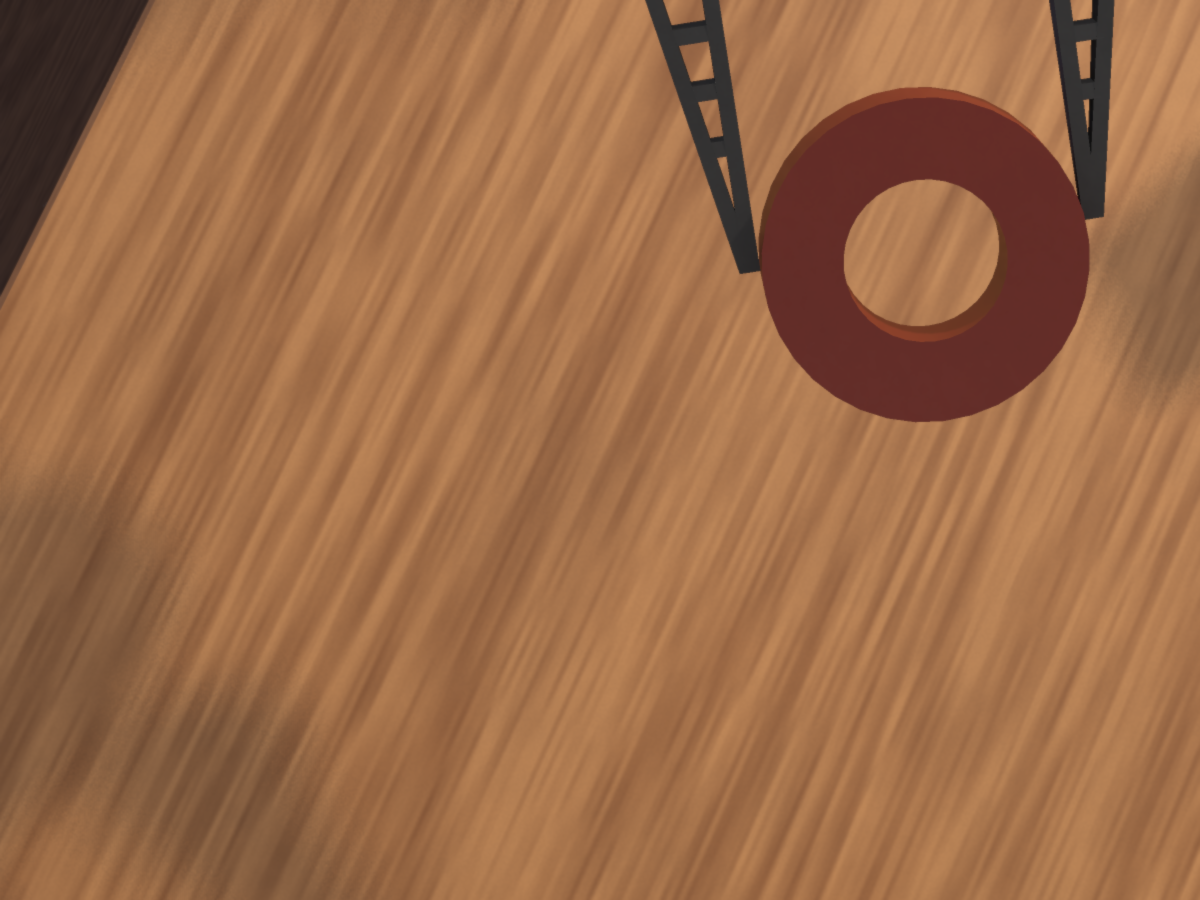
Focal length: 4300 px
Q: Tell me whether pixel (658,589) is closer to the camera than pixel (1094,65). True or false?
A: False
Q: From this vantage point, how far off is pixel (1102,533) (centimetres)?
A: Approximately 101.5 cm
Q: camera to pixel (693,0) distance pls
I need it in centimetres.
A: Approximately 104.9 cm
